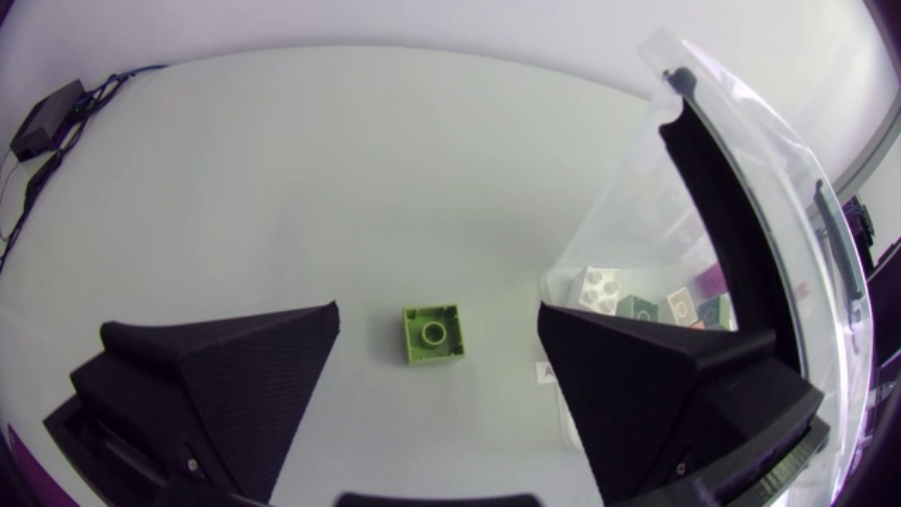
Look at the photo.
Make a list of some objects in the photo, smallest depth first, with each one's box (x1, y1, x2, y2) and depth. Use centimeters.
1. green toy block: [403, 306, 465, 363], 17.4 cm
2. green toy block: [617, 296, 660, 323], 19.0 cm

